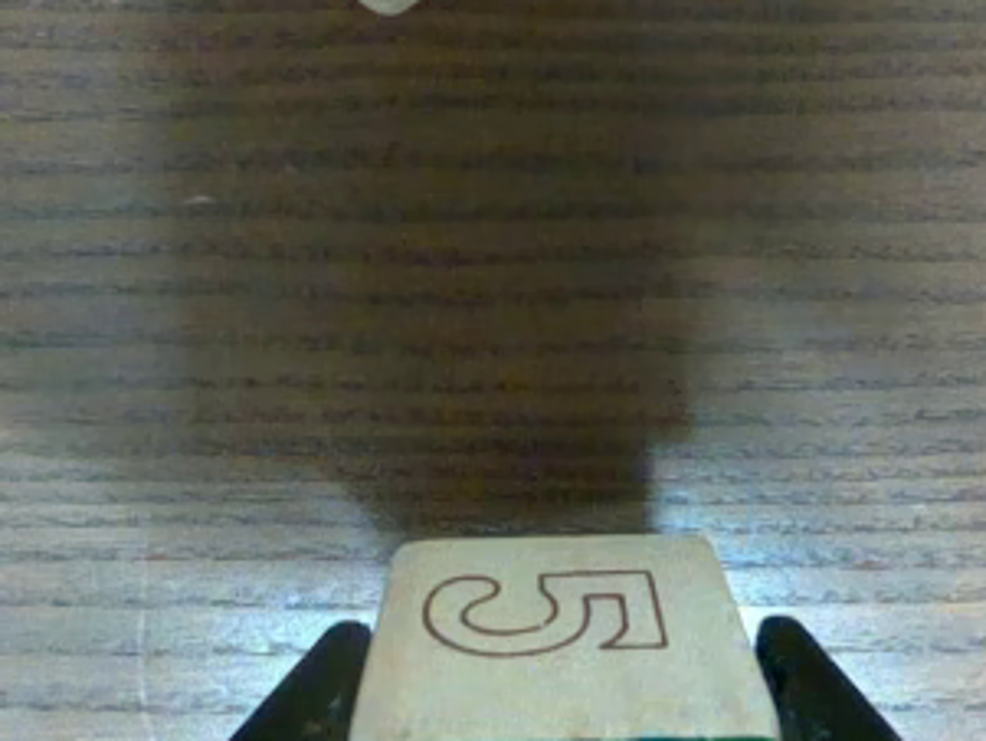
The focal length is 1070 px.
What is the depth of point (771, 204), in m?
0.114
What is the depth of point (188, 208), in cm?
10.9
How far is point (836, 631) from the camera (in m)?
0.124
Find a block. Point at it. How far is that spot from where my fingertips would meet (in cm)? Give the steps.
Where the fingertips would meet: at (534, 689), depth ≈ 9.5 cm
Block: at (561, 736), depth ≈ 7.2 cm
Ahead = object depth - fingertip depth = 7.2 - 9.5 = -2.3 cm
Right of the fingertips ≈ 0.2 cm
Down from the fingertips ≈ -0.5 cm
Total distance = sqrt(ahead^2 + right^2 + down^2) = sqrt((-2.3)^2 + 0.2^2 + (-0.5)^2) = 2.4 cm
